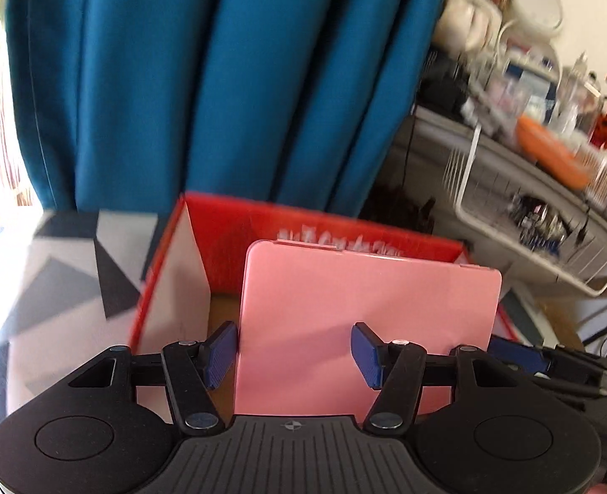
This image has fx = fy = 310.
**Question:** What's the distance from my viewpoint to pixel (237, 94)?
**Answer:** about 28.4 cm

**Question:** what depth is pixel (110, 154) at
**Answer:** about 30.4 cm

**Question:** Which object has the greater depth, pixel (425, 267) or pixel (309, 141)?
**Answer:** pixel (309, 141)

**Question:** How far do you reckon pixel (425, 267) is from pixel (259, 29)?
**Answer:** about 24.2 cm

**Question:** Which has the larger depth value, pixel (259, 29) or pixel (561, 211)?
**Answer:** pixel (561, 211)

